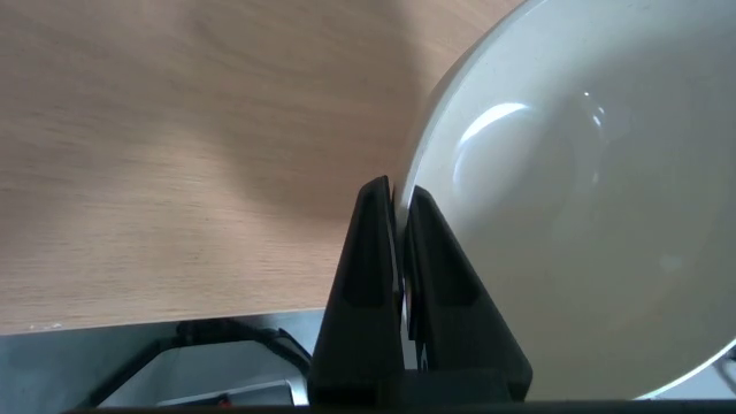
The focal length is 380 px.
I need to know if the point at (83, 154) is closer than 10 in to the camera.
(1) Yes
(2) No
1
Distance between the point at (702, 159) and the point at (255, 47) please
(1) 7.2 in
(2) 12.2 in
1
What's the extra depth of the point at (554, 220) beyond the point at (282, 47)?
0.9 in.
